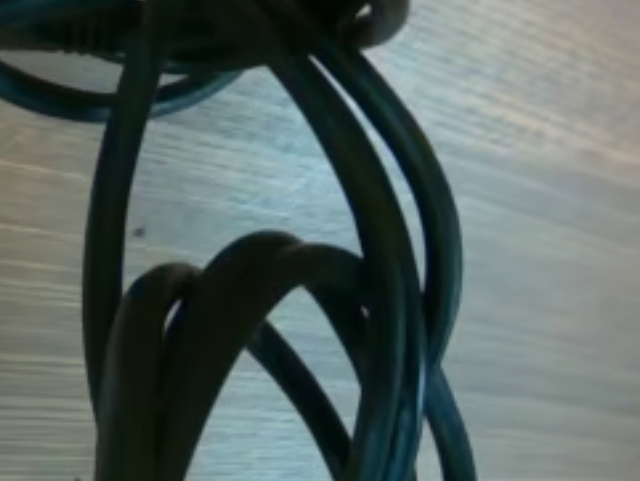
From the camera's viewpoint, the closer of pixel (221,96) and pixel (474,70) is pixel (221,96).
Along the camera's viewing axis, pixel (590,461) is 37.7 centimeters out.
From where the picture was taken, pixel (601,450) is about 37.9 centimeters away.
